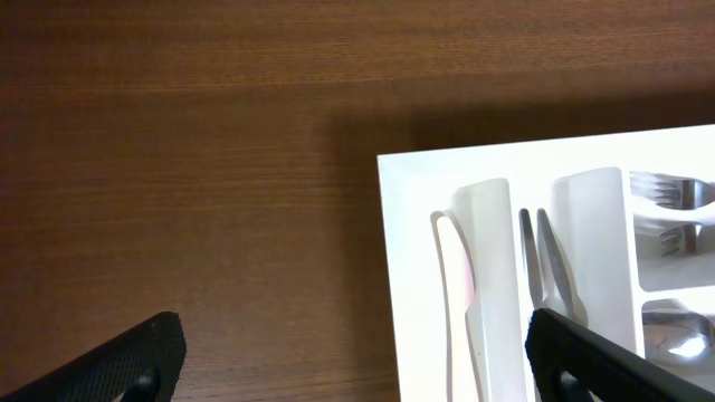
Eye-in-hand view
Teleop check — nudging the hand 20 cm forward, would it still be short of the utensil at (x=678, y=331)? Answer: no
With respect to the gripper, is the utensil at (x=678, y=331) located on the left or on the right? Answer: right
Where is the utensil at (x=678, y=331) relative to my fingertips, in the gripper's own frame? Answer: right by 26.2 cm; down by 15.2 cm; forward by 14.7 cm
